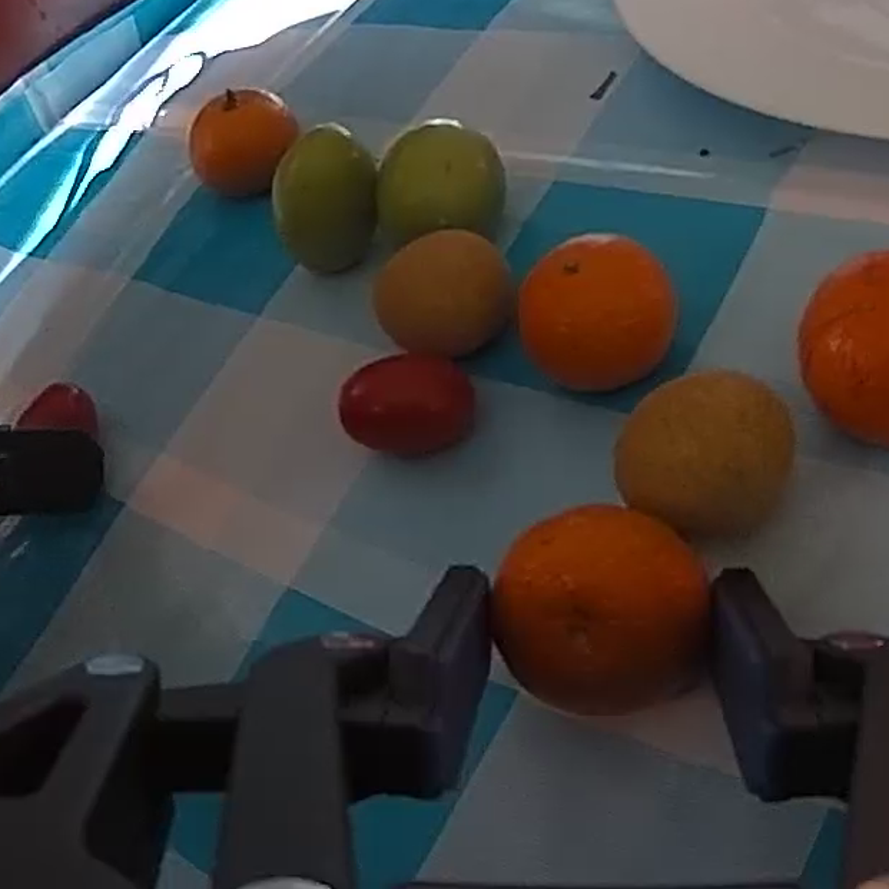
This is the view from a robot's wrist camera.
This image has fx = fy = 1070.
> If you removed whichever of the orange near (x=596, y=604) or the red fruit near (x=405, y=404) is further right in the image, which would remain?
the red fruit
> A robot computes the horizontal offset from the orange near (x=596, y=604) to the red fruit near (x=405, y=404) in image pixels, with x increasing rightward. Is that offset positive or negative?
negative
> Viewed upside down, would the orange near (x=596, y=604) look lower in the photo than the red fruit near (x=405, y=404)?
no
